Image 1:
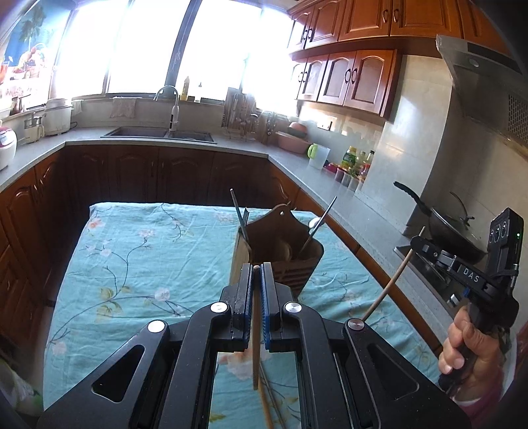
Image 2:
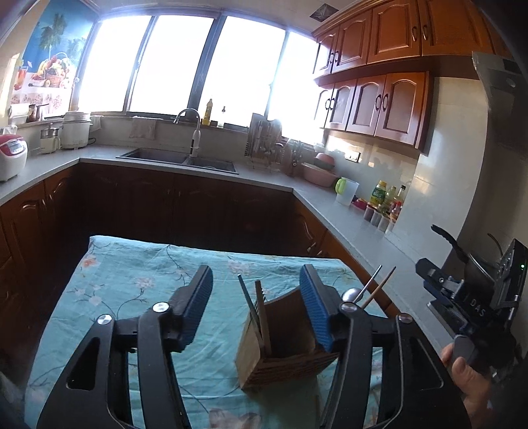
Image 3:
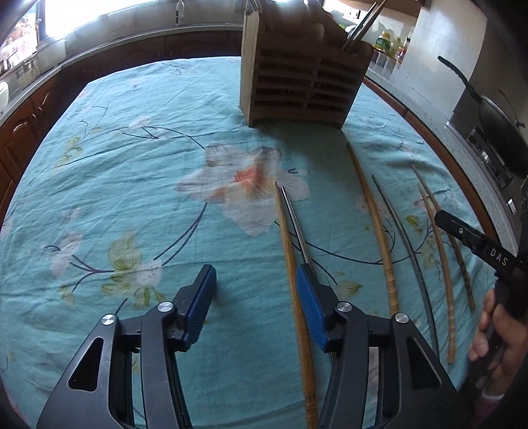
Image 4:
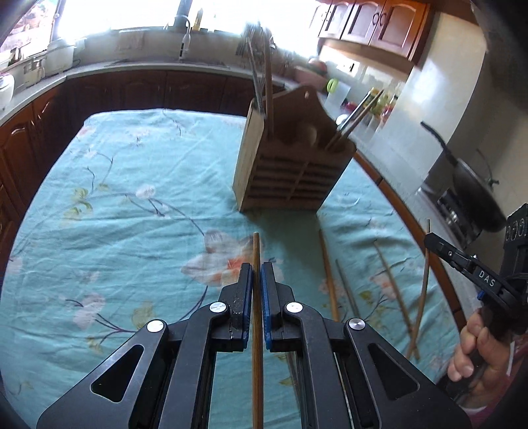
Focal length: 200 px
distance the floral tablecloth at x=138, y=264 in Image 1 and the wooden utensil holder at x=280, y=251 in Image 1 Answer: About 11.4 inches.
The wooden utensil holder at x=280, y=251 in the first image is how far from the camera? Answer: About 13.1 inches.
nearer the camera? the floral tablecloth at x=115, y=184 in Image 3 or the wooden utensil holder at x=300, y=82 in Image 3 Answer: The floral tablecloth.
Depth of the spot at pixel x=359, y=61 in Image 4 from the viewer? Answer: About 40.9 inches.
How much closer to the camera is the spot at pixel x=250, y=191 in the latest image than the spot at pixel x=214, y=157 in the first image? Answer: 38.0 inches.
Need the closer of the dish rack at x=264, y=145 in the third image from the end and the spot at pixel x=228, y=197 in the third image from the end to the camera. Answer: The spot at pixel x=228, y=197 in the third image from the end.
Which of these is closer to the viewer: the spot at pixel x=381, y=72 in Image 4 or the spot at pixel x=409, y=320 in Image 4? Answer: The spot at pixel x=409, y=320 in Image 4.
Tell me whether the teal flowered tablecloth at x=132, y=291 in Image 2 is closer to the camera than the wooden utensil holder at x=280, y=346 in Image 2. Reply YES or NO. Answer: NO.
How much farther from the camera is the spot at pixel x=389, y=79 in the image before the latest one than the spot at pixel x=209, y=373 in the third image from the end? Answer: 7.5 inches.
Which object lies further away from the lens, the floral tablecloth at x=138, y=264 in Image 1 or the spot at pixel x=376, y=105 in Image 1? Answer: The spot at pixel x=376, y=105 in Image 1.
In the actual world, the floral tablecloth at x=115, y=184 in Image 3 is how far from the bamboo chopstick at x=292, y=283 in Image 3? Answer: About 6.7 inches.
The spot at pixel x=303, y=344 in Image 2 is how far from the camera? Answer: About 8.3 inches.
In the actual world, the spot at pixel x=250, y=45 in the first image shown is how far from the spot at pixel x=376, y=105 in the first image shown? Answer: About 55.4 inches.
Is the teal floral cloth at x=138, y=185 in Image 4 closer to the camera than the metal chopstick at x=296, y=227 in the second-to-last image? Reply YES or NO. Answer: NO.
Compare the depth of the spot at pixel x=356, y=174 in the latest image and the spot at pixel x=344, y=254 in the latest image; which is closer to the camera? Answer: The spot at pixel x=344, y=254 in the latest image.
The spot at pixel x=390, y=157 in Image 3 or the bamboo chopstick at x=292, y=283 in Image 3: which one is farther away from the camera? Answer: The spot at pixel x=390, y=157 in Image 3.
